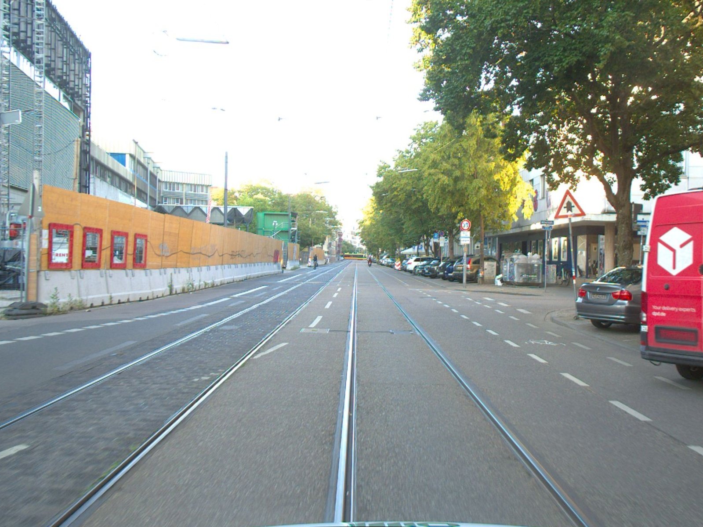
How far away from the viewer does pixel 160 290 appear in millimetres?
26214

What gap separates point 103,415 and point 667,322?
6.99 meters

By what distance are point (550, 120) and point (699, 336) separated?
1567cm

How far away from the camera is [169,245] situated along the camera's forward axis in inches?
1111

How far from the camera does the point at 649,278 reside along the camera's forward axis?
9488mm

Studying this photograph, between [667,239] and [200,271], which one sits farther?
[200,271]

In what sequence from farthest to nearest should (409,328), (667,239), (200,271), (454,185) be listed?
1. (454,185)
2. (200,271)
3. (409,328)
4. (667,239)

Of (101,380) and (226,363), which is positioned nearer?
(101,380)

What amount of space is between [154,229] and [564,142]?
48.1 ft

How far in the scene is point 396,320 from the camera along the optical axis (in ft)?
54.4

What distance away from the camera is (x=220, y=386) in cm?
809

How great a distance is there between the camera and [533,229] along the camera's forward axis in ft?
154

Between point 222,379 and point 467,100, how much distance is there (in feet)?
47.3

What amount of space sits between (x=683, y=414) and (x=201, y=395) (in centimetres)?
508

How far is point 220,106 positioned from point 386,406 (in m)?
16.1

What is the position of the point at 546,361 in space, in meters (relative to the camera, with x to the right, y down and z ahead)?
(2.96, 1.42, 10.71)

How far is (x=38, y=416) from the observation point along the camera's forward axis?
6556mm

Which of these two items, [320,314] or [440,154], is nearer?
[320,314]

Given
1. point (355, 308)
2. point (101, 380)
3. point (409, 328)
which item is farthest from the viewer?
point (355, 308)

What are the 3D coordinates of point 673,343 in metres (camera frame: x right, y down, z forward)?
(4.19, 1.00, 9.15)

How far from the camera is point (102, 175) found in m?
78.1

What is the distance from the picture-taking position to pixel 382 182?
55777mm

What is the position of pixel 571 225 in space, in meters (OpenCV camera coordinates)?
(12.25, -2.02, 39.19)
